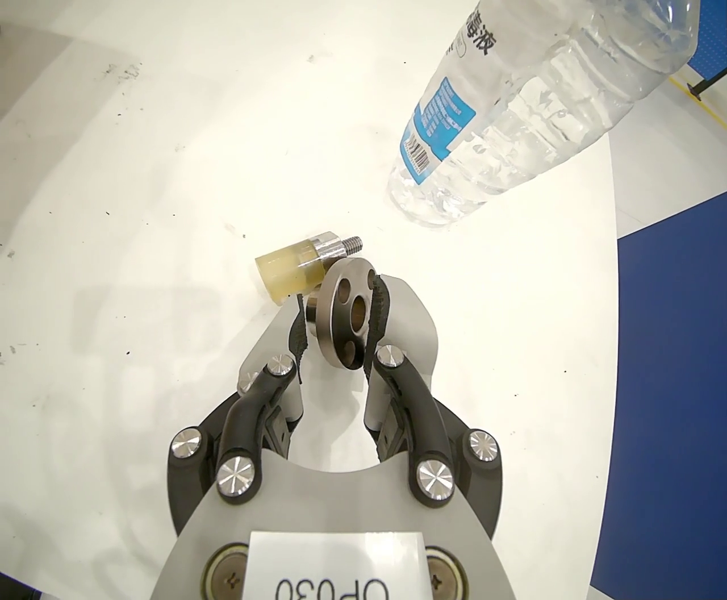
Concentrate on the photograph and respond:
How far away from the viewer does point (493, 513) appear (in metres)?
0.06

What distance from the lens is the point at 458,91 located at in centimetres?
11.4

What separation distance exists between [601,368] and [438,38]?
1.105 feet

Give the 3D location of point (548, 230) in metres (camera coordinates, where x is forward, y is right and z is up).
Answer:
(0.216, 0.174, 0.056)

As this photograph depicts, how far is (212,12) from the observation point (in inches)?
8.31

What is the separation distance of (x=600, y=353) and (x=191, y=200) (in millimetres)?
315

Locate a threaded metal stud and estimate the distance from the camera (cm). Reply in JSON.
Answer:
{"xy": [299, 264], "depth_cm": 14.5}

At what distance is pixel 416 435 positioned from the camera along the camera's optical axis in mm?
72

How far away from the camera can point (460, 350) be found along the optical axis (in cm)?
17.8

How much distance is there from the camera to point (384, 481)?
6.1cm

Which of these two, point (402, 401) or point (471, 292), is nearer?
point (402, 401)

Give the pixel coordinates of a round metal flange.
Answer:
(341, 319)

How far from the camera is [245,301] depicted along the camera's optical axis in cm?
16.3

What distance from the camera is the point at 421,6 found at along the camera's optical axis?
262 millimetres

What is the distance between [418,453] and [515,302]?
171 mm

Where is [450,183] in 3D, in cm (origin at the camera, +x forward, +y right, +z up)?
(15.0, 6.1, 6.5)

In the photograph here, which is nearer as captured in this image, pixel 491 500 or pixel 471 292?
pixel 491 500

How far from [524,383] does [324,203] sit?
0.18 meters

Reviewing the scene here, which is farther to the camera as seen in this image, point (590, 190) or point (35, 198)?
point (590, 190)
